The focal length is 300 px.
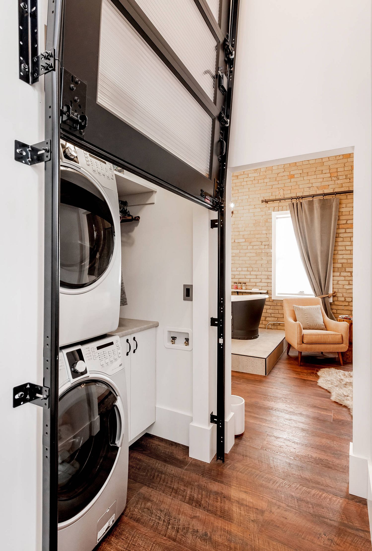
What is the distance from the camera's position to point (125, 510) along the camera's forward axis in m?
1.64

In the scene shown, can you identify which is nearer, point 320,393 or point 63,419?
point 63,419

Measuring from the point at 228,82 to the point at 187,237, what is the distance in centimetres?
108

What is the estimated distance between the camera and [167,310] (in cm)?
238

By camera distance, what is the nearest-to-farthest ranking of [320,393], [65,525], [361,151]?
[65,525], [361,151], [320,393]

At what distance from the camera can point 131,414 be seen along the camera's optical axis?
6.95 feet

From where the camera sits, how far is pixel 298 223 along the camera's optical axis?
206 inches

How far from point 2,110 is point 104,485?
1.56m

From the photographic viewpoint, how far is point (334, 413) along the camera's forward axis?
9.16 feet

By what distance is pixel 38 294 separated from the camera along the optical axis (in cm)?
94

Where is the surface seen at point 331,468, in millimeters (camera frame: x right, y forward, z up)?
(974, 2035, -1287)

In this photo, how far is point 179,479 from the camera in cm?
190

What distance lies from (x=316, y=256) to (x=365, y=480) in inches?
151

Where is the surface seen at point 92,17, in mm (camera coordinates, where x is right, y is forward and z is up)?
(-302, 984, 834)

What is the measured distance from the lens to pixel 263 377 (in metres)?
3.71

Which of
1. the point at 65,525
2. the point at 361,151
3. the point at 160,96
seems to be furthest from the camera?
the point at 361,151

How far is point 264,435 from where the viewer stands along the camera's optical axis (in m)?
2.42

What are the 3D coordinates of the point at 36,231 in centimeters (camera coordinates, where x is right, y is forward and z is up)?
(-45, 93, 13)

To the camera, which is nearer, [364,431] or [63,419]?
[63,419]

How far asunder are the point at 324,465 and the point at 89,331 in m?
1.83

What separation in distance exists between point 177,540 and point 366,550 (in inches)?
34.9

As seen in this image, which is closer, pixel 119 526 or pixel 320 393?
pixel 119 526

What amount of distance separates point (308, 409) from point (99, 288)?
2.40m
